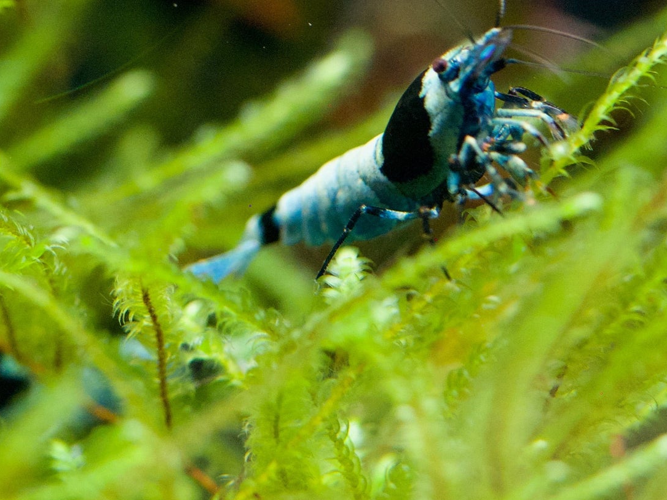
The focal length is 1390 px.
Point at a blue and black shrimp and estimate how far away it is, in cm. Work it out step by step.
Position in the image: (415, 160)
Edges: (203, 278), (537, 95)
Size in the image = √((537 - 203)² + (278 - 95)²) = 381 px
Physical size ≈ 2.0 cm
Distance = focal length · physical size / size in the image = 1390 · 2.0 / 381 = 7.3 cm
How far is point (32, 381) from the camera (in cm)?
7.9
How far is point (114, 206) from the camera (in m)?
0.090
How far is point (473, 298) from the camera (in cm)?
6.8
